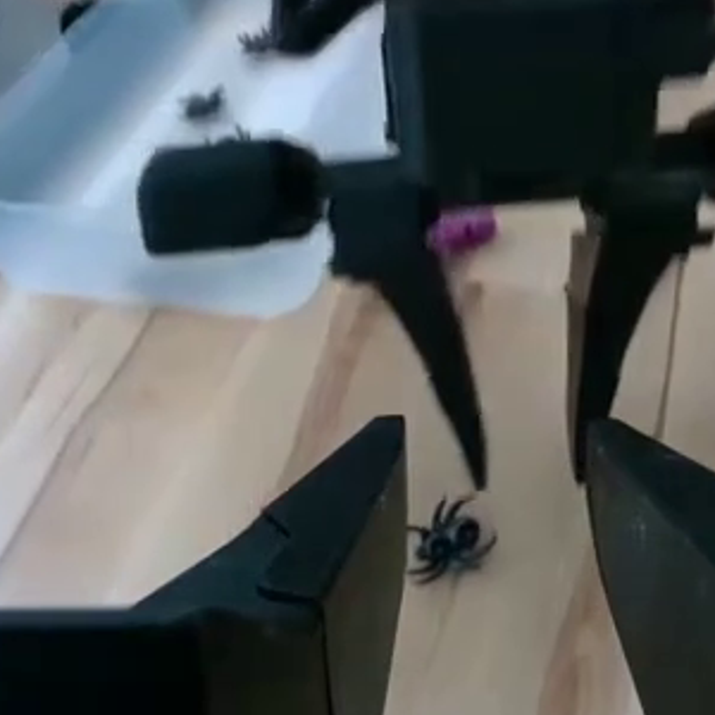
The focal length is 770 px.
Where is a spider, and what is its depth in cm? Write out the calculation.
Location: (451, 546)
Edges: (438, 506), (455, 565)
Apparent span = sqrt((455 - 438)^2 + (565 - 506)^2) = 61 px
Real span: about 2.1 cm
Distance from the camera = focal length * real span / apparent span = 770 * 2.1 / 61 = 26.5 cm
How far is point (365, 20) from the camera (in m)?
0.49
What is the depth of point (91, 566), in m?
0.27
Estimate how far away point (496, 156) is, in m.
0.14
